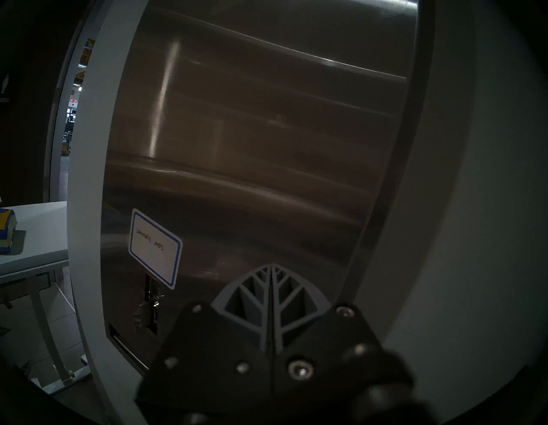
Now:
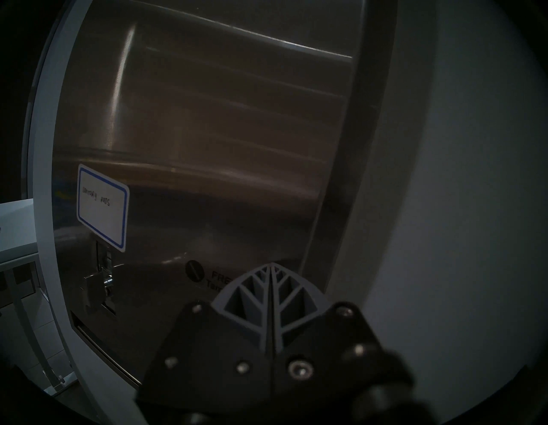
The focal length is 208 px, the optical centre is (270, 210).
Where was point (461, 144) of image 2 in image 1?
[460, 225]
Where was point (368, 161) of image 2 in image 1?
[382, 233]
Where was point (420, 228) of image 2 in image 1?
[419, 288]
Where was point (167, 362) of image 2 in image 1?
on the gripper
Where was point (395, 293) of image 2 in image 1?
[395, 335]
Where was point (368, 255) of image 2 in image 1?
[376, 305]
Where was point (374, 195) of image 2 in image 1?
[385, 260]
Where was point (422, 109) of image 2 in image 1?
[431, 195]
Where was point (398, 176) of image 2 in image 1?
[405, 247]
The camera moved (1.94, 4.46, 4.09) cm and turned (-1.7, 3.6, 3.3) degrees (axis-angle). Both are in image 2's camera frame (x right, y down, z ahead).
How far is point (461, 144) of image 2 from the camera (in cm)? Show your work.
Same point in image 1: (460, 225)
Lens distortion: too large to triangulate
Depth ~ 12.2 cm
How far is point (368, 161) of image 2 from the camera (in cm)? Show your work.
Same point in image 1: (382, 233)
Lens distortion: small
With the camera's turn undone = (382, 233) rotated by (1.7, -3.6, -3.3) degrees = (366, 220)
Parallax in y = 220 - 161 = 59 px
Pixels from centre = 220 - 210 = 10 px
Depth = (focal length * move down - pixels from centre * move ahead) / parallax = (208 * 4.46 - 10 * 4.09) / 59 = (927.68 - 40.9) / 59 = 886.78 / 59 = 15.0 cm
